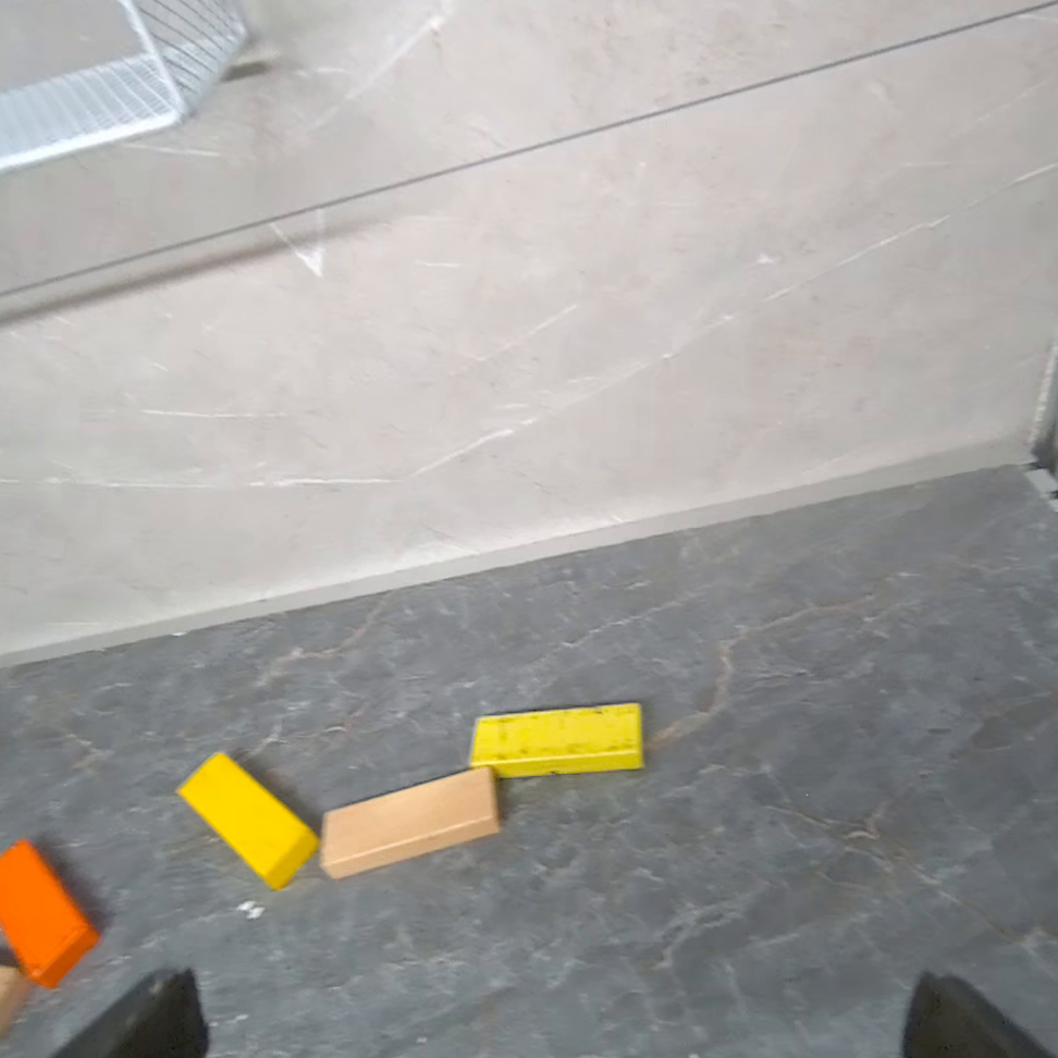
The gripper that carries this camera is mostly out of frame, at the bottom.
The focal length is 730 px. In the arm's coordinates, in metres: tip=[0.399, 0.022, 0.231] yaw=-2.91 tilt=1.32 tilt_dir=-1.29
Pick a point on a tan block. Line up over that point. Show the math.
Tan block: pixel (411, 824)
Where the gripper would land: below the image
Offset right in the image ≈ -0.120 m
Offset up in the image ≈ 0.164 m
Image right, in the arm's axes = (cos(yaw), sin(yaw)) = (cos(-2.91), sin(-2.91)) = (-0.973, -0.230)
Image up, in the arm's axes = (-sin(yaw), cos(yaw)) = (0.230, -0.973)
Move = offset right × image right + offset up × image up = -0.120 × (-0.973, -0.230) + 0.164 × (0.230, -0.973) = (0.154, -0.132) m
Target = tip + move = (0.399, 0.022) + (0.154, -0.132) = (0.553, -0.110) m
Length of the move = √(0.154² + (-0.132)²) = 0.203 m
Already lined up (within 0.02 m)? 0.203 ≥ 0.02, so no
